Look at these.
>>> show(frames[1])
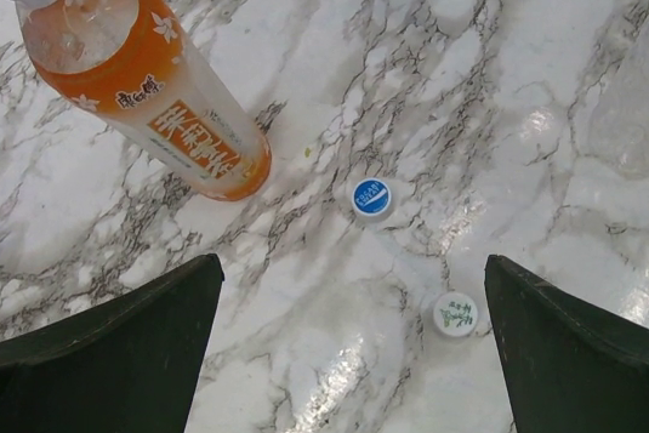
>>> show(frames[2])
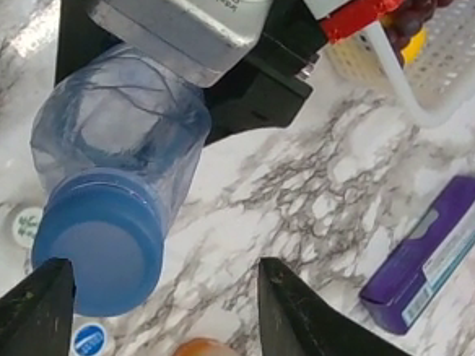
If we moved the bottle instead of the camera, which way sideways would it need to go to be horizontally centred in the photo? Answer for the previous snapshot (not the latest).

Right

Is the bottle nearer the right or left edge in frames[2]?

Left

